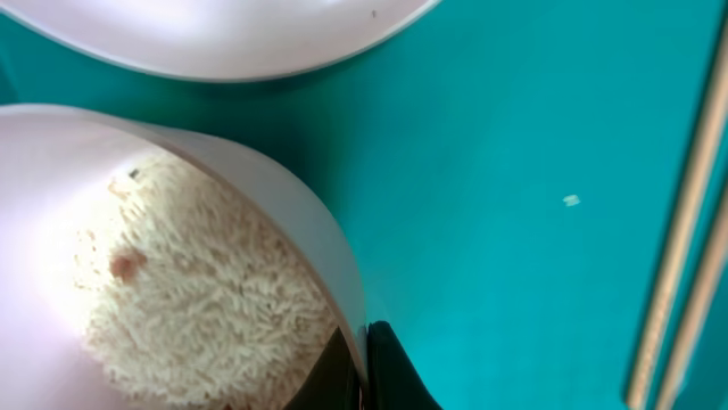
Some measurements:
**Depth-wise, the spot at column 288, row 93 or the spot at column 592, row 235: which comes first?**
The spot at column 288, row 93

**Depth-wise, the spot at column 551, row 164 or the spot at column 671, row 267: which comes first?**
The spot at column 551, row 164

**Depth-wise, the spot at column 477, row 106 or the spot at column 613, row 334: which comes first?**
The spot at column 477, row 106

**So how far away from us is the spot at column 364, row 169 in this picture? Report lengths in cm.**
14.0 cm

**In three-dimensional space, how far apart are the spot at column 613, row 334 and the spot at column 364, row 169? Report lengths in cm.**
15.1 cm

